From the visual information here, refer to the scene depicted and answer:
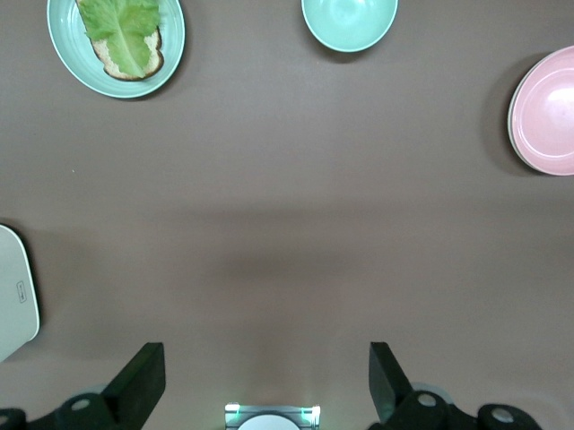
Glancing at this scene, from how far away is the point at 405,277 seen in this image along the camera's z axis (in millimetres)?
640

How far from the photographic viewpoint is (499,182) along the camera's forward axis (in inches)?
23.55

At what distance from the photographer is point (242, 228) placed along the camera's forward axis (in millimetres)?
613

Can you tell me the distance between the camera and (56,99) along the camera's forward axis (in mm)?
557

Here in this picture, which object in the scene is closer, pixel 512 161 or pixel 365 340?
pixel 512 161

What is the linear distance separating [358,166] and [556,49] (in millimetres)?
357

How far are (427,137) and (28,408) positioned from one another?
93.2 cm

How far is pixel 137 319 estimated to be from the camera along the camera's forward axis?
656 mm

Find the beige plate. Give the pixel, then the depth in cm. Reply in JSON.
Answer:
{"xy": [13, 296], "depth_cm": 57.7}

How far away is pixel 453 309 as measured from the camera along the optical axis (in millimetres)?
657

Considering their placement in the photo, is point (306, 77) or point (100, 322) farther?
point (100, 322)

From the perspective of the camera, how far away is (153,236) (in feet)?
2.019

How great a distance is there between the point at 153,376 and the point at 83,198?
1.830 feet

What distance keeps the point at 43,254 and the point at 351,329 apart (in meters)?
0.583

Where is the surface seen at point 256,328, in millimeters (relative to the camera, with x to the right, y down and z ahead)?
(-63, 209, 663)

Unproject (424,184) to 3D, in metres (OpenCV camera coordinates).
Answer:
(0.232, -0.060, 0.598)

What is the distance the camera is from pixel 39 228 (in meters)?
0.610

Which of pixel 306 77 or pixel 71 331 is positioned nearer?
pixel 306 77

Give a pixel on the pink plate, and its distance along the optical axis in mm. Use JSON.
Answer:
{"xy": [547, 112], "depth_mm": 559}
